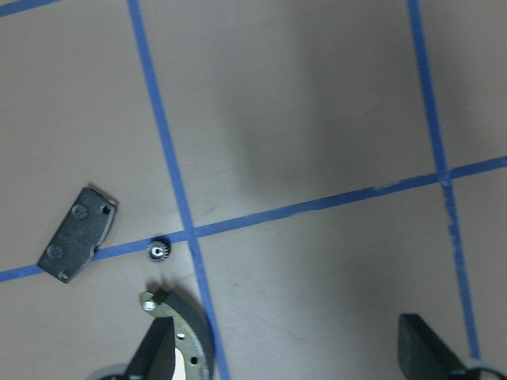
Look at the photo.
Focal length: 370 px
depth of the small black toothed gear (mm): 346
the small black toothed gear side-to-side offset (mm): 104 to the left
